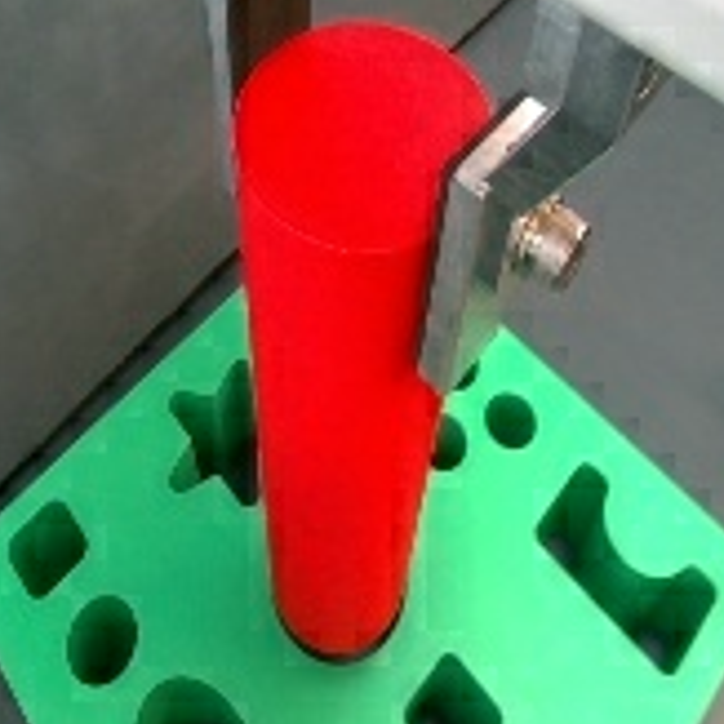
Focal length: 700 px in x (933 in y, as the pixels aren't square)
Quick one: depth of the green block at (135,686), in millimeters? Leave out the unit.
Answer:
248
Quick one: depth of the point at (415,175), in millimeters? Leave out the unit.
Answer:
133
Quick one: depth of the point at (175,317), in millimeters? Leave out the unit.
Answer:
391
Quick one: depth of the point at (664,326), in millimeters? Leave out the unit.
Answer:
402
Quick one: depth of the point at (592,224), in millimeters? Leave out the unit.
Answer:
437
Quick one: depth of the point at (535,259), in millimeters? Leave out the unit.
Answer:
122
